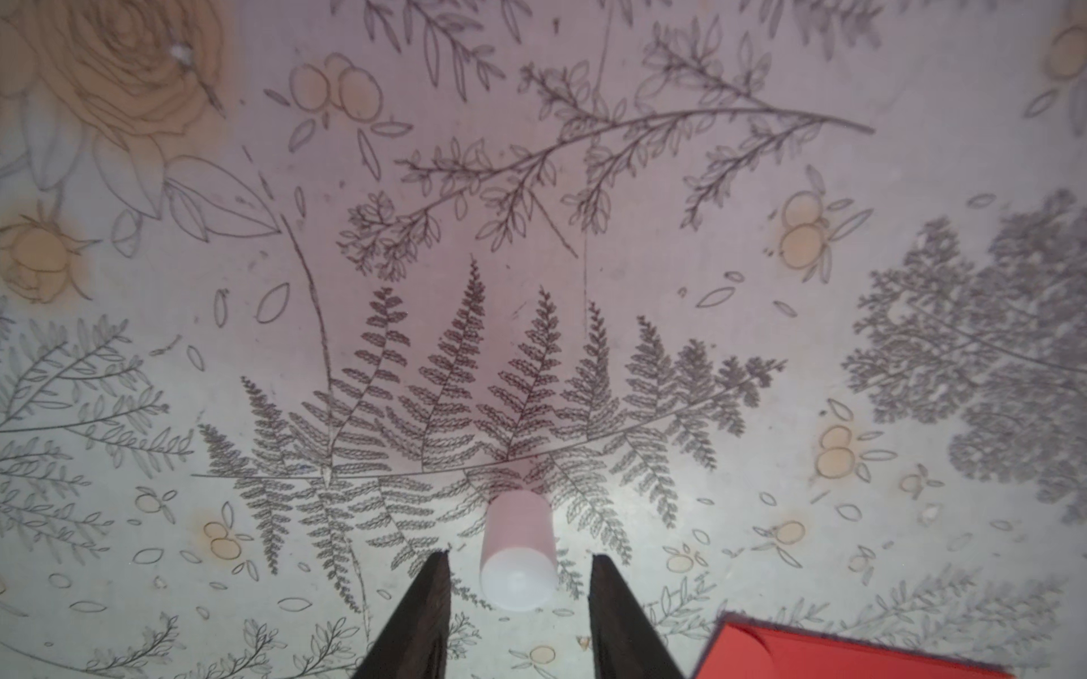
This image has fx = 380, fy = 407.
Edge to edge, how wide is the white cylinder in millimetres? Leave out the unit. 19
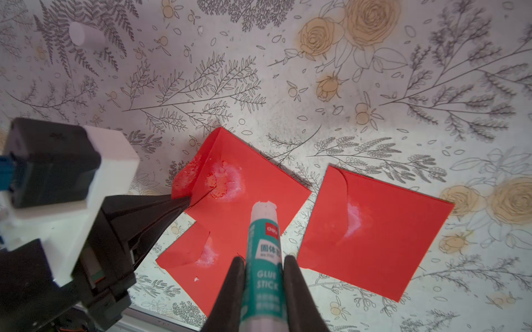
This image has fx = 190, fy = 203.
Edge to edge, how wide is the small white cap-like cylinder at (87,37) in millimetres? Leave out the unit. 21
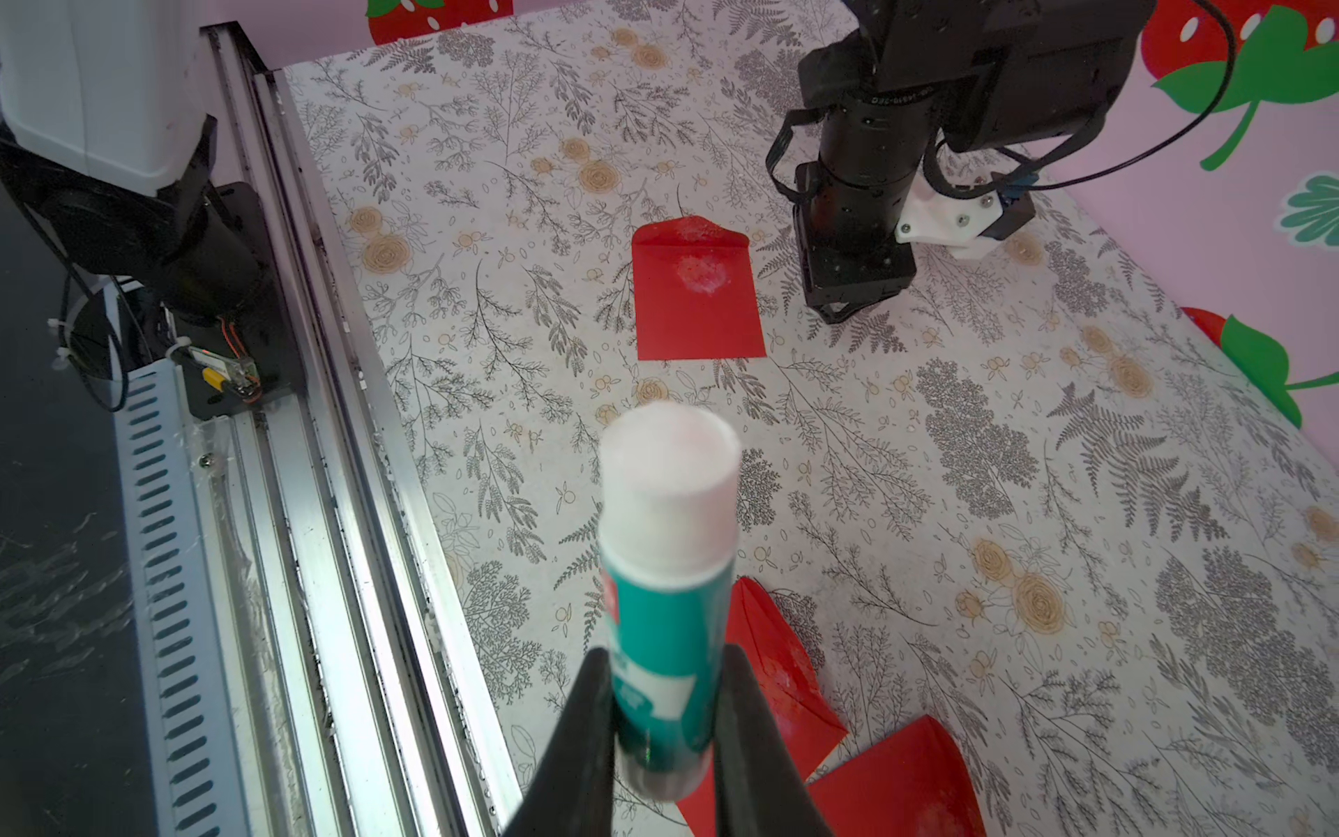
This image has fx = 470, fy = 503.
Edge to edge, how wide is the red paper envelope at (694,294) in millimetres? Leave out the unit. 105
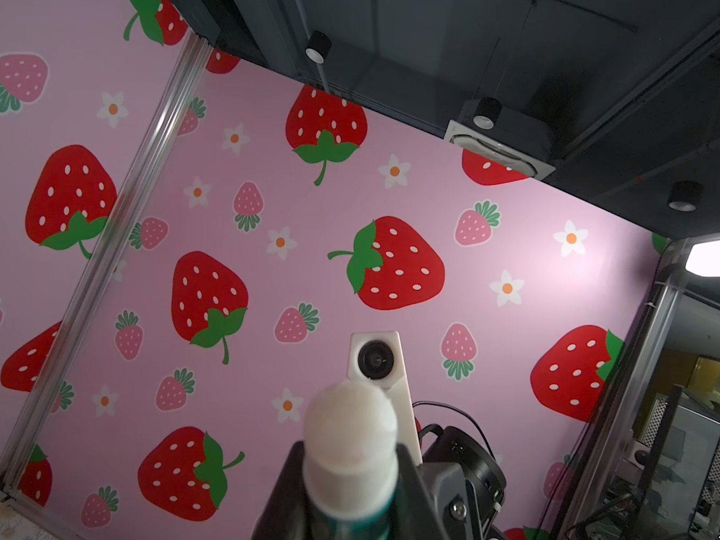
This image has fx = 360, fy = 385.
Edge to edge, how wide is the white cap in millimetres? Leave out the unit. 17
